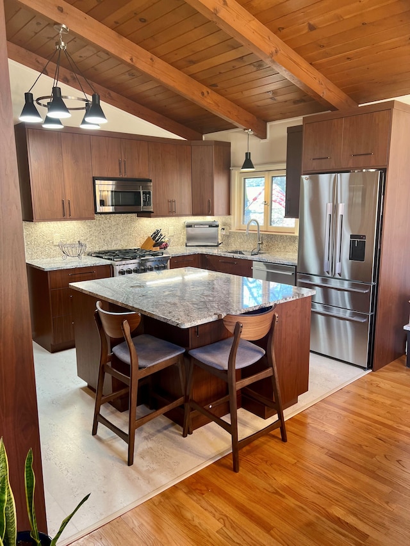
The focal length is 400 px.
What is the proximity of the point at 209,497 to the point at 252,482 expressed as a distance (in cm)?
27

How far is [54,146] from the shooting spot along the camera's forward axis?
14.3ft

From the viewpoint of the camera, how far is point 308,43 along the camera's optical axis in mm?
3400

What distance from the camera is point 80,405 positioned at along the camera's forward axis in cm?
315

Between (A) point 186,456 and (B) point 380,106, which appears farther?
(B) point 380,106

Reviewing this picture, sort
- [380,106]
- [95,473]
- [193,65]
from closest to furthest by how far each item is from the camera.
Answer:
[95,473] < [380,106] < [193,65]

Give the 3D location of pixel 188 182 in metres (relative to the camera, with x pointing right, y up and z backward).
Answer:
(-0.24, 1.27, -5.65)

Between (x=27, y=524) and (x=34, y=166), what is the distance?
353 centimetres

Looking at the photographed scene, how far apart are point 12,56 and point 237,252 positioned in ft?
11.2

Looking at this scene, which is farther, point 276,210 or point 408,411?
point 276,210

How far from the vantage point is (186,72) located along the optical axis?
4.25 meters

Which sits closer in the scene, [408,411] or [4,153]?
[4,153]

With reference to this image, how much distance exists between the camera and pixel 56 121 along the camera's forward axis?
3.19 metres

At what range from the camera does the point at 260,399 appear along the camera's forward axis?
2.77 meters

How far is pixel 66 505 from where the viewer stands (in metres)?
2.11

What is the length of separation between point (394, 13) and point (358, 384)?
293cm

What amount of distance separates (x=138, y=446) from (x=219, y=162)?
13.3 feet

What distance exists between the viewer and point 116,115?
5.12 meters

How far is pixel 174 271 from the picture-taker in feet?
12.4

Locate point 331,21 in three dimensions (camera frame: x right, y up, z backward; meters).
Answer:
(0.97, 1.92, -3.07)

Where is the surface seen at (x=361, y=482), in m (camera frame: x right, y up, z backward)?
(0.89, -1.19, -2.28)

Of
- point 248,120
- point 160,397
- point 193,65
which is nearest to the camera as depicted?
point 160,397

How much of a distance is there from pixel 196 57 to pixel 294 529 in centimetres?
391
